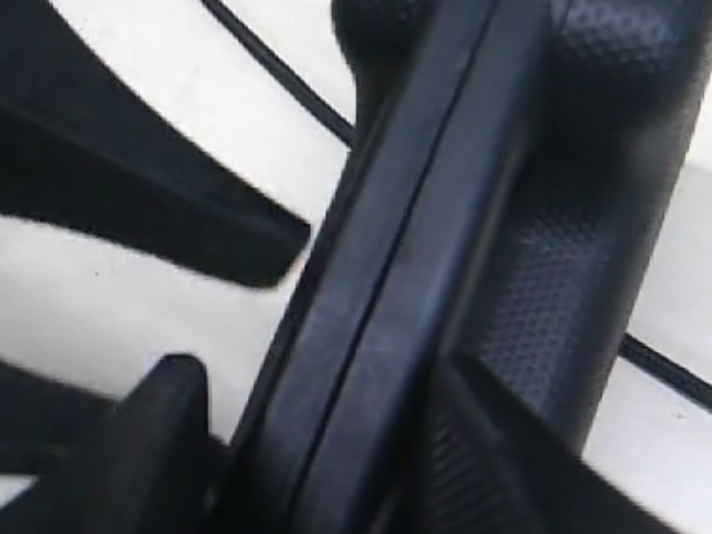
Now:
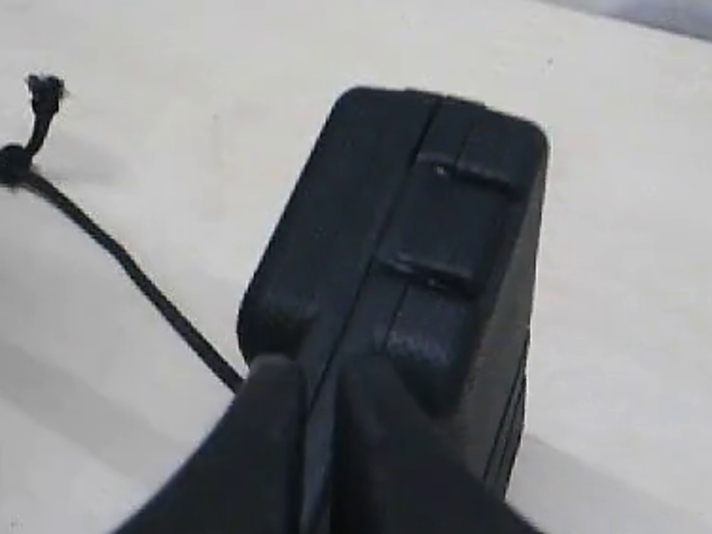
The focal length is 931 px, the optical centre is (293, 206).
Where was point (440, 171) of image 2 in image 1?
out of view
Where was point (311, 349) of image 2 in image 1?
[447, 30]
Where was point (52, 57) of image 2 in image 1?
out of view
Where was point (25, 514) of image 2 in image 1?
[107, 270]
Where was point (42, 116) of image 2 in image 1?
out of view
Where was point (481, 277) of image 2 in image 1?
out of view
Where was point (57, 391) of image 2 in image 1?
hidden
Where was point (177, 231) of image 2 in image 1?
out of view
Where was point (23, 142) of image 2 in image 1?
out of view
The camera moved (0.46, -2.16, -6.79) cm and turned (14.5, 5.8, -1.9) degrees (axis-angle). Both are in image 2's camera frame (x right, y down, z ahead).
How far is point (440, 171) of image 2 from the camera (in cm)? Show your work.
Match in image 1: out of view, so can't triangulate
Depth ≈ 22.4 cm
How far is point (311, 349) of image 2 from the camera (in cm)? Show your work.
Match in image 1: (447, 30)
Lens distortion: small
Corrected for the turn = (447, 30) rotated by (-14.5, -5.8, 1.9) degrees = (351, 272)
Disparity in y = 272 − 349 = -77 px
Pixels from centre = 272 − 206 = 66 px
Depth = (focal length × move down − pixels from centre × move ahead) ÷ disparity = (931 × (-2.16) − 66 × (-6.79)) ÷ (-77) = (-2010.96 − (-448.14)) ÷ (-77) = -1562.82 ÷ (-77) = 20.3 cm
